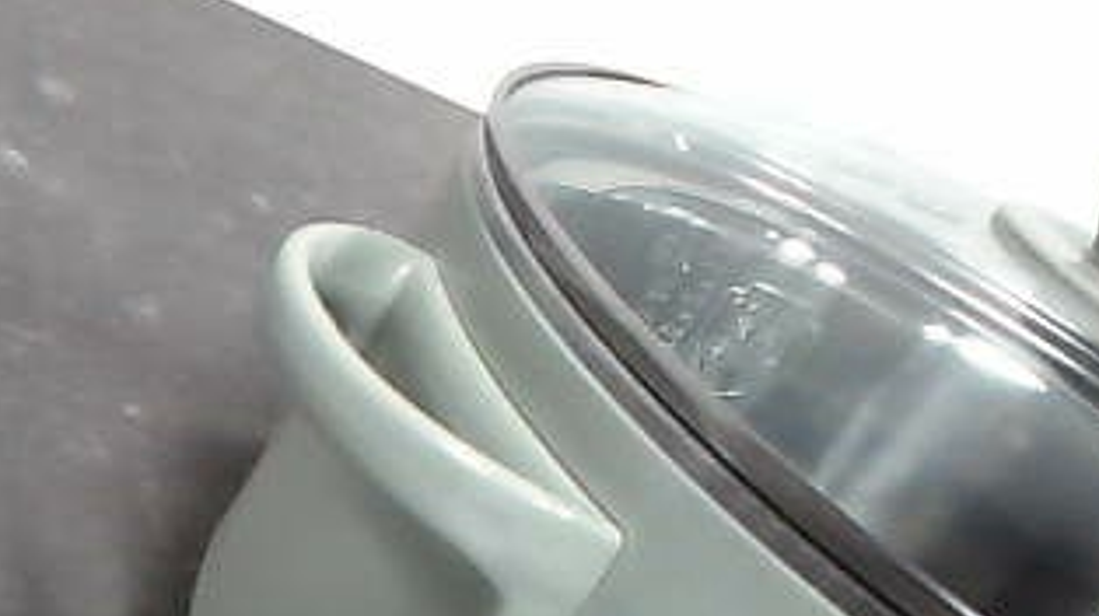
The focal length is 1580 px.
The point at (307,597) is 2.7 in above the table.
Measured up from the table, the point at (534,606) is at 4.2 in.
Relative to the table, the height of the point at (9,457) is 0.0 in.
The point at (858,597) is 5.3 in above the table.
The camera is 8.2 in above the table.
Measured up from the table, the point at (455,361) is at 4.6 in.
